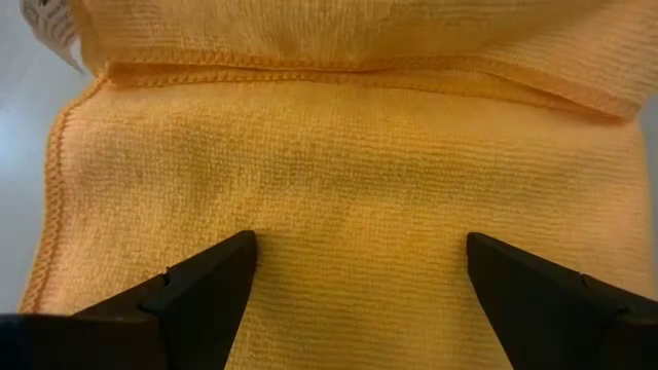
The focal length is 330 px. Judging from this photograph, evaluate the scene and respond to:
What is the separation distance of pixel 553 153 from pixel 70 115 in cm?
15.3

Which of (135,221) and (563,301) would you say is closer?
(563,301)

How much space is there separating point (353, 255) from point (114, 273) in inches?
2.82

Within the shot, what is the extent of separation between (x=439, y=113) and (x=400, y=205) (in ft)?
0.108

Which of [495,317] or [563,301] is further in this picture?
[495,317]

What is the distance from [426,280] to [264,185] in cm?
5.7

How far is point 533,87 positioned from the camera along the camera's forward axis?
0.112 metres

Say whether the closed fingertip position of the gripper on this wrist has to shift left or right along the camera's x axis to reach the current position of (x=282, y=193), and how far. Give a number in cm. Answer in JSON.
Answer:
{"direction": "left", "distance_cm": 2.5}

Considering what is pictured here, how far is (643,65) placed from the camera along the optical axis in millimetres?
103

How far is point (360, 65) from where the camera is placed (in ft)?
0.358

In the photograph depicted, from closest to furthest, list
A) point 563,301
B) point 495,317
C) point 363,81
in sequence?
point 563,301 → point 495,317 → point 363,81

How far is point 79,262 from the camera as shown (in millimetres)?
100

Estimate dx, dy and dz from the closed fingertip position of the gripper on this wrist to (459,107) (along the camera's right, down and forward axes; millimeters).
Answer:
(32, -46, 1)

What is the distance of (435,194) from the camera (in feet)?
0.343

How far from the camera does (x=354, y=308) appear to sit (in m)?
0.098

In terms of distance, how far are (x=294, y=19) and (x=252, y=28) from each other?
13 mm

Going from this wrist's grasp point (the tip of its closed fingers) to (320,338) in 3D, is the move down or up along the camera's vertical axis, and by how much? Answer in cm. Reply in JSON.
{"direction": "down", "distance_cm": 2.5}

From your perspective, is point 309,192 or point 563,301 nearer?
point 563,301

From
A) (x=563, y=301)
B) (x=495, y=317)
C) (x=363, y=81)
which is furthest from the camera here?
(x=363, y=81)

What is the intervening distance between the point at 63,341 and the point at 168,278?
0.033m

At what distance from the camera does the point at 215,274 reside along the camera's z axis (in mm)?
78

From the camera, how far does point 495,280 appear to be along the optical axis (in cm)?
9.0

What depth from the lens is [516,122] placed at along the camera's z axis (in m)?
0.109

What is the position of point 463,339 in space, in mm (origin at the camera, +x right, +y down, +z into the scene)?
(40, 46, 100)

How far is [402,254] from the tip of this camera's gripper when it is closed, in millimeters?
14

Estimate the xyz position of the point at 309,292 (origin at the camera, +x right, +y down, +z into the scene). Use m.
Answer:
(-0.007, 0.031, 0.100)

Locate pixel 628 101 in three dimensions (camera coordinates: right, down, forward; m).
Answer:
(0.096, -0.028, 0.106)
